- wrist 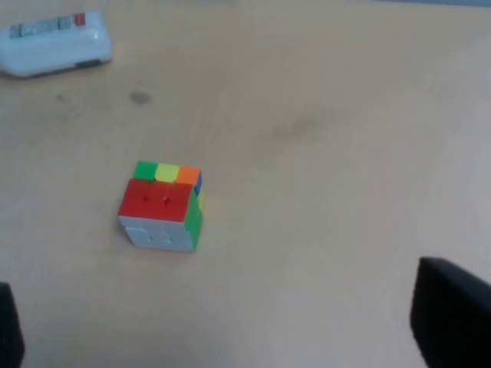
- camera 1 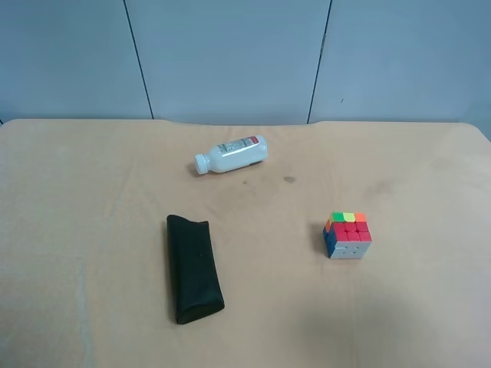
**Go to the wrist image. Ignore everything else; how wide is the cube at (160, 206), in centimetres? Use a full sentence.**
The physical width of the cube at (160, 206) comes out to 7.0 centimetres.

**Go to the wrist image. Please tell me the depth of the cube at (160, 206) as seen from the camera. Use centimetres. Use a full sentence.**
The cube at (160, 206) sits 37.2 centimetres from the camera.

